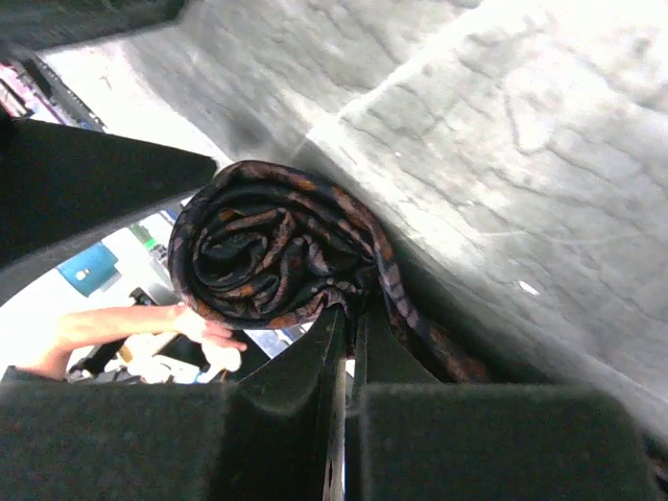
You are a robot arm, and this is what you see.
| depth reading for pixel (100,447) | 32 mm |
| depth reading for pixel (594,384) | 94 mm |
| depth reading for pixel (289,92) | 108 mm |
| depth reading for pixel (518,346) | 108 mm |
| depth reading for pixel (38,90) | 457 mm |
